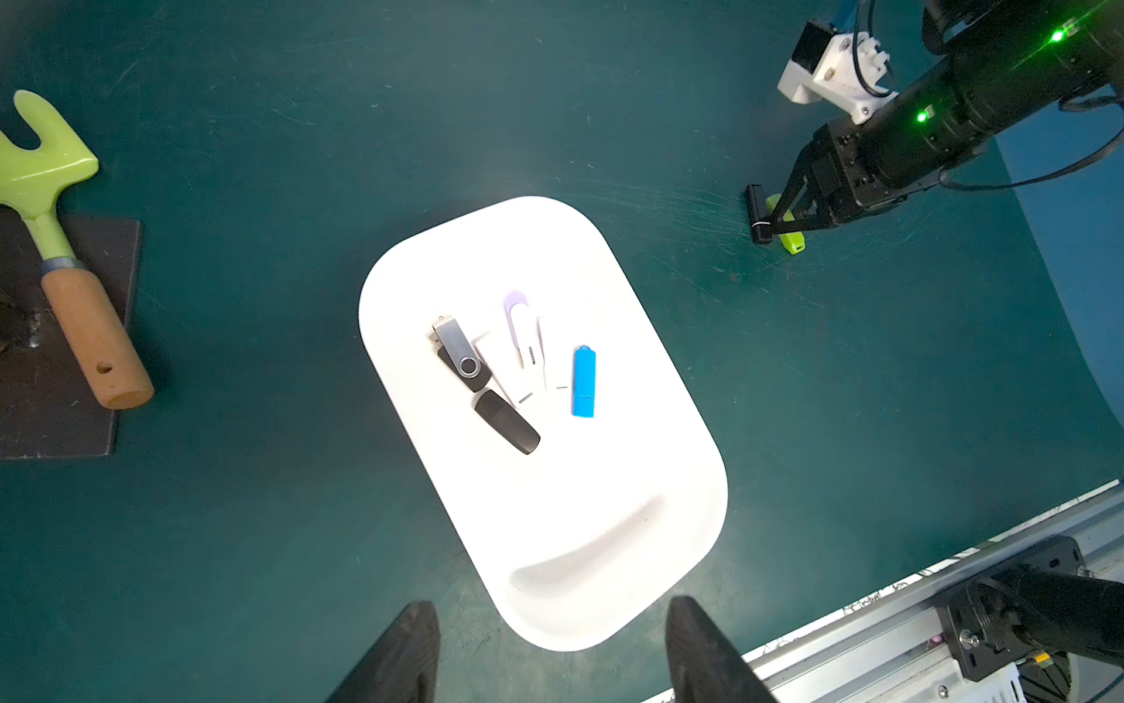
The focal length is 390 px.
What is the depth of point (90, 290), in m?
0.222
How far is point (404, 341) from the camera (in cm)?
27.3
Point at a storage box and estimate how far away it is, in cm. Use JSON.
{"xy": [576, 548], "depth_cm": 28.1}
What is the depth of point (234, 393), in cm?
24.9
